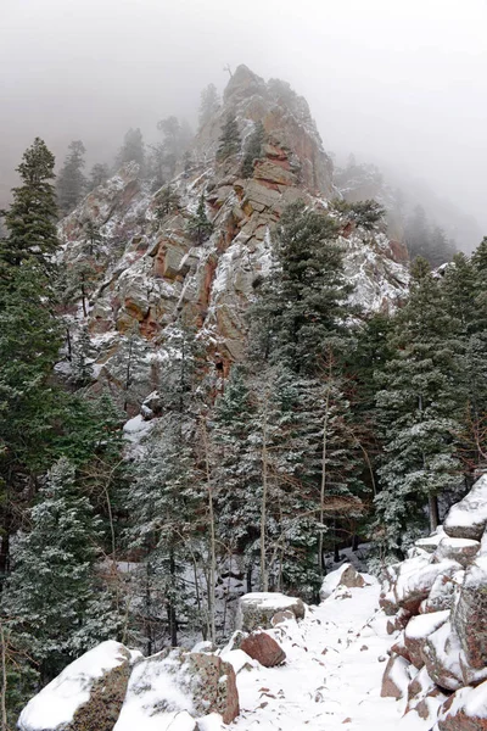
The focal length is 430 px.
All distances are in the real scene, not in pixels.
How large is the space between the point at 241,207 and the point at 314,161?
19645mm

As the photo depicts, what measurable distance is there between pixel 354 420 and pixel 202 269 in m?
23.9

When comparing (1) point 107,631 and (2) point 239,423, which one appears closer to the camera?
(1) point 107,631

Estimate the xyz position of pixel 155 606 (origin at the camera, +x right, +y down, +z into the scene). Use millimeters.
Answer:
(-3941, 10737, 19125)

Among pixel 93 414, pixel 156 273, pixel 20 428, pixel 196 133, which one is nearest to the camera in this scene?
pixel 20 428

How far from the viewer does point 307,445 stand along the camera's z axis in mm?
17250

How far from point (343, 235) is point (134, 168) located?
156 ft

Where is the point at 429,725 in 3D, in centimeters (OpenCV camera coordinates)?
(197, 382, 454)

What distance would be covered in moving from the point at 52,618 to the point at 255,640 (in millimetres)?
9654

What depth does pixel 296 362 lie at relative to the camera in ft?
70.3

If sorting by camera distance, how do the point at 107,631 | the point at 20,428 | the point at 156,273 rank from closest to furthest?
1. the point at 107,631
2. the point at 20,428
3. the point at 156,273

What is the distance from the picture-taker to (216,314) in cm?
3566

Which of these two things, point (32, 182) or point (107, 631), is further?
point (32, 182)

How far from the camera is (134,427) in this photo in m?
31.5

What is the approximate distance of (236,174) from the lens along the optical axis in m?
46.4

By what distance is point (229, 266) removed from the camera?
37.6m

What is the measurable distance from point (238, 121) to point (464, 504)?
60.3 metres

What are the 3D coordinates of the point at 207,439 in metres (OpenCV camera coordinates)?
(-1.31, 2.68, 15.57)

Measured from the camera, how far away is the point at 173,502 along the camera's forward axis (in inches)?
696

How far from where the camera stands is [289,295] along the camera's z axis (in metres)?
22.4

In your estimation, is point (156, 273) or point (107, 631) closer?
point (107, 631)

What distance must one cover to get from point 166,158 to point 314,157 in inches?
1157

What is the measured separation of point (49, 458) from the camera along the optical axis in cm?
1822
